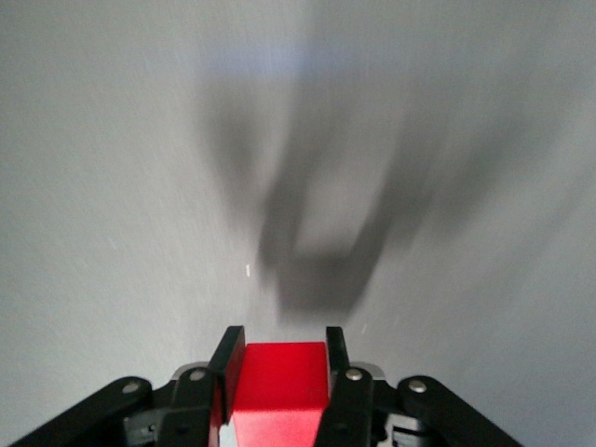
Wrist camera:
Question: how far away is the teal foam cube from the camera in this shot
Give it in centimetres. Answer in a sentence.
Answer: There isn't a teal foam cube in this view.

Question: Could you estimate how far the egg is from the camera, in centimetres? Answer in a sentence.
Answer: I don't see an egg.

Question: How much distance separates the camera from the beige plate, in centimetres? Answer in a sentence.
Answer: I can't see the beige plate here.

Question: How far does the camera sit from point x=572, y=418, in centimetres? Answer in a sentence.
Answer: From where the picture was taken, point x=572, y=418 is about 22.4 centimetres away.

